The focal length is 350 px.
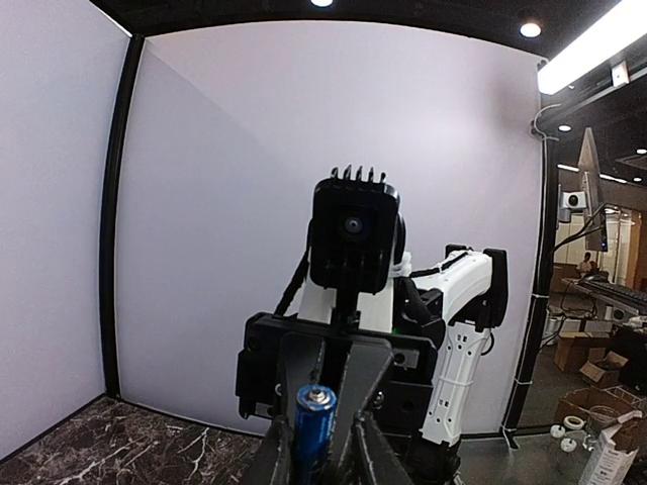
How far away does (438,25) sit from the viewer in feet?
6.875

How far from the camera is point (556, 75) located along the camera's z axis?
1.479 ft

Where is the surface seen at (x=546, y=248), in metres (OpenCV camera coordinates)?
(0.499, 0.009, 0.635)

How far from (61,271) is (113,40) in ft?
1.862

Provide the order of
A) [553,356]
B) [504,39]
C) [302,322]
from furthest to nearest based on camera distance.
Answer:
[553,356] > [504,39] > [302,322]

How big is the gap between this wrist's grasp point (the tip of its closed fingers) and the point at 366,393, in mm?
38

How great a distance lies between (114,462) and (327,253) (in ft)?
2.129

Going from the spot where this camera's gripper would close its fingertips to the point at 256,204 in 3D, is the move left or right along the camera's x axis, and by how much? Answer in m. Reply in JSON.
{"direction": "left", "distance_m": 0.127}

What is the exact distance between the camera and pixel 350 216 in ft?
0.473

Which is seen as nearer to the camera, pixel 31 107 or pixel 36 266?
pixel 31 107

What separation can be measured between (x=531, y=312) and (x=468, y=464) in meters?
0.354

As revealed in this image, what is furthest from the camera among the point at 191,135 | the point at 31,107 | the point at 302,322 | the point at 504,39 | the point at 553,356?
the point at 553,356

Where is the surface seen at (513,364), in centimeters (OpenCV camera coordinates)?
(45.2, 27.4, 67.1)

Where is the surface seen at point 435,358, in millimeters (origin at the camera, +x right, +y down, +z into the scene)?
(63, 60, 168)

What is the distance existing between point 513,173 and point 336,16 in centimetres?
217.9

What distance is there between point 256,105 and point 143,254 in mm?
438

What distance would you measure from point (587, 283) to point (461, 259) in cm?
55.1

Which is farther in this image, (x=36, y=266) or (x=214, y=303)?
(x=214, y=303)

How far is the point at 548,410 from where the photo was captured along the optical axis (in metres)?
1.970

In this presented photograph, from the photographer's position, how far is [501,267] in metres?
0.437

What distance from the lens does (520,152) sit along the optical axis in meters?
0.645

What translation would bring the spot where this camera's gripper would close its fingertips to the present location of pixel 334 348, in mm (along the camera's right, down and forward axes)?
(7, -5, 67)

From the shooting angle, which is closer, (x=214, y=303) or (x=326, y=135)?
(x=326, y=135)

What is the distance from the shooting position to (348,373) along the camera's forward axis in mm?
135

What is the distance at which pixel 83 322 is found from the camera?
695 mm

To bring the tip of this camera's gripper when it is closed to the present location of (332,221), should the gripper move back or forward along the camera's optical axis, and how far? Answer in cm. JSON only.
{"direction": "forward", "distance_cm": 5.4}

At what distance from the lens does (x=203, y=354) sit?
2.488ft
